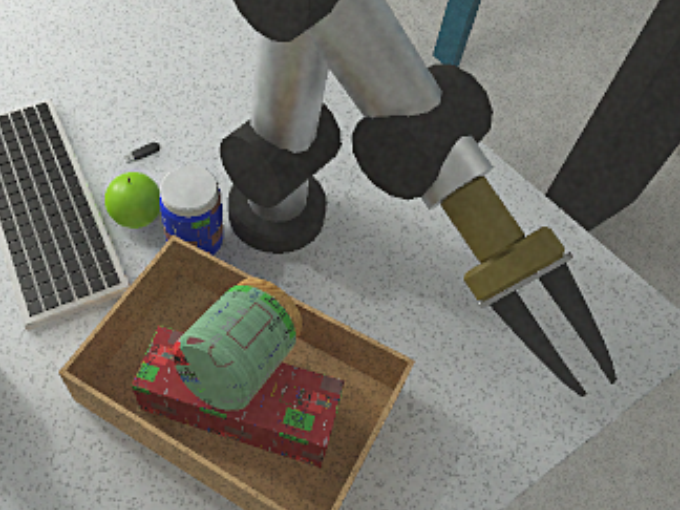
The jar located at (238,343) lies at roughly 59.1 centimeters from the camera.
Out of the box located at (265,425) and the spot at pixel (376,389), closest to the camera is the box located at (265,425).
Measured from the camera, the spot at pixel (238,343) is 59.1 centimeters away.
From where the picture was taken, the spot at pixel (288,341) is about 64.1 centimeters away.
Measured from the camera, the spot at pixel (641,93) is 141.3 centimeters away.
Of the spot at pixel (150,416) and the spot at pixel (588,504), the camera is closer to the spot at pixel (150,416).
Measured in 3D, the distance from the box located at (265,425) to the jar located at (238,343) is 9.7 centimeters.
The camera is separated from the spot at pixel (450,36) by 233.9 centimeters.
